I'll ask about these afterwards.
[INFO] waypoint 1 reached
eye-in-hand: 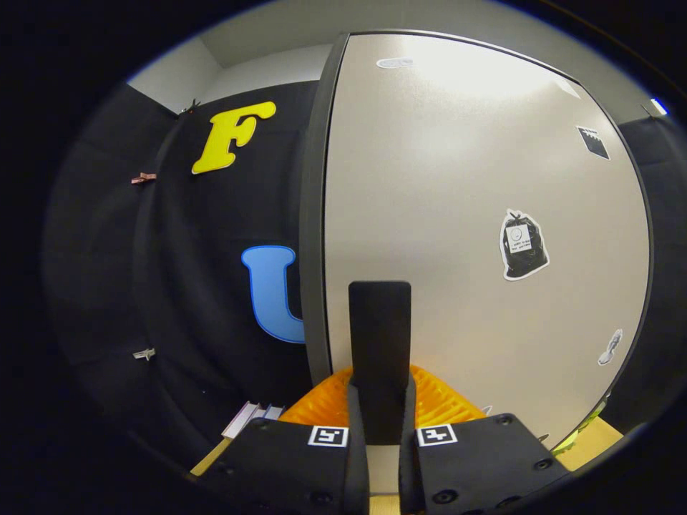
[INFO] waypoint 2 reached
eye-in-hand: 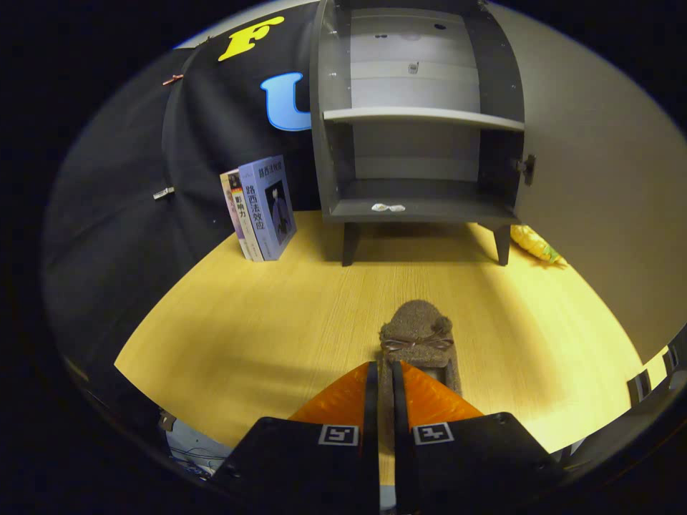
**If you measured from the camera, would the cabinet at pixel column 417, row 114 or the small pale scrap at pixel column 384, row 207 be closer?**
the cabinet

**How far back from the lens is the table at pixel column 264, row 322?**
0.356 m

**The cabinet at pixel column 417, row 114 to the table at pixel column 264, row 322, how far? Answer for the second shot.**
0.437 m

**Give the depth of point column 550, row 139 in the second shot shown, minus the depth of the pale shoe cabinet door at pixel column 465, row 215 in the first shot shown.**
0.048 m

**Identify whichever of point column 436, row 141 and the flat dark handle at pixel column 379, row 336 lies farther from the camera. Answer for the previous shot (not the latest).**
point column 436, row 141

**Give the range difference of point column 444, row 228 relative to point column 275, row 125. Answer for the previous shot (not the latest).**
-0.513 m

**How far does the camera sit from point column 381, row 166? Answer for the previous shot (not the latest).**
0.140 m

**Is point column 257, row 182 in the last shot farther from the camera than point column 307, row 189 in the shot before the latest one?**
yes

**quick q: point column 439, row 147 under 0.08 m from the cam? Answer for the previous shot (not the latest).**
no

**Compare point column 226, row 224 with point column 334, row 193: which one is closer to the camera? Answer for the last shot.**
point column 334, row 193

